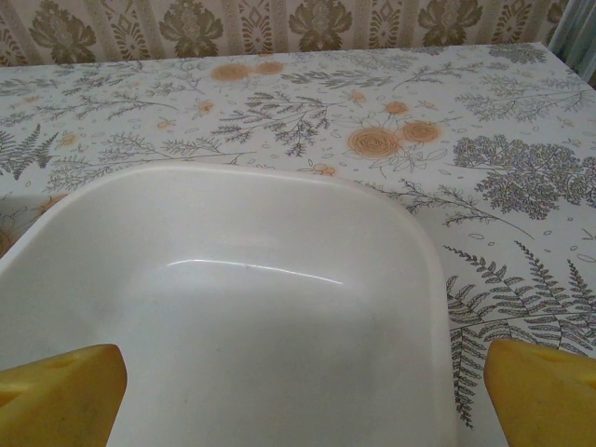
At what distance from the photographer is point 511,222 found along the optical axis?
0.226m

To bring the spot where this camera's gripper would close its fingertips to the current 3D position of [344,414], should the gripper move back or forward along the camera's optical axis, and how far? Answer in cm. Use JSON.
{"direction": "forward", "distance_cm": 6.3}

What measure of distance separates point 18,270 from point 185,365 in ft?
0.261

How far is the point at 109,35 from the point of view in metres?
0.396

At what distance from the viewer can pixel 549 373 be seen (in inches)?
2.81

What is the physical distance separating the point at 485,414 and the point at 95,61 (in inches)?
19.29

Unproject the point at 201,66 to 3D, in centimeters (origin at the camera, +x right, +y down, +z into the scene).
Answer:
(-10.5, -16.7, 38.5)

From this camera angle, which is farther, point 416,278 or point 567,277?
point 567,277

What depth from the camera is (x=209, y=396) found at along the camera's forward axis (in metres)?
0.161

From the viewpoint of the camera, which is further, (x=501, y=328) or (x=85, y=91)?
(x=85, y=91)

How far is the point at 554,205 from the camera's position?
0.234m

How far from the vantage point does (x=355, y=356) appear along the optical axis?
17.4cm

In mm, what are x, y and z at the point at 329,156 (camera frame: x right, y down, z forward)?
(21, -50, 275)

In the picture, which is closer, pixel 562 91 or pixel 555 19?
pixel 562 91

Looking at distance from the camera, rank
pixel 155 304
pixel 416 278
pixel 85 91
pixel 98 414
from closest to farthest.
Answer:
pixel 98 414 < pixel 416 278 < pixel 155 304 < pixel 85 91

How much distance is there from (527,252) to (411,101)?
173 mm

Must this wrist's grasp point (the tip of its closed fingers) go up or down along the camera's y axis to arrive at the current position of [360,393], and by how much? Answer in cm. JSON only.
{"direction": "down", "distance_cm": 4.1}

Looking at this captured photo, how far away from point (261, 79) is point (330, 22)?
11.1 centimetres

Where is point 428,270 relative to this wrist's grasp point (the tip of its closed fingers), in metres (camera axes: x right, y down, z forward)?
(0.045, -0.019, 0.038)

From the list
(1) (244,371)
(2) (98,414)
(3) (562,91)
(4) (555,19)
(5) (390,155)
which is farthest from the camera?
(4) (555,19)

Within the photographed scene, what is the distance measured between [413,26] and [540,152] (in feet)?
0.710

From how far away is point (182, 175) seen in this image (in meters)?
0.171

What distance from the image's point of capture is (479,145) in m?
0.278

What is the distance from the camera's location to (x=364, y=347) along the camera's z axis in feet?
0.578

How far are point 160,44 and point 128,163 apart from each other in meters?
0.201

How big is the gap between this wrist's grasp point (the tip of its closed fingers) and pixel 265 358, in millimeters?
87

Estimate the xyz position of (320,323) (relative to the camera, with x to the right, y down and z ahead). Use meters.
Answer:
(0.010, 0.051, 0.185)
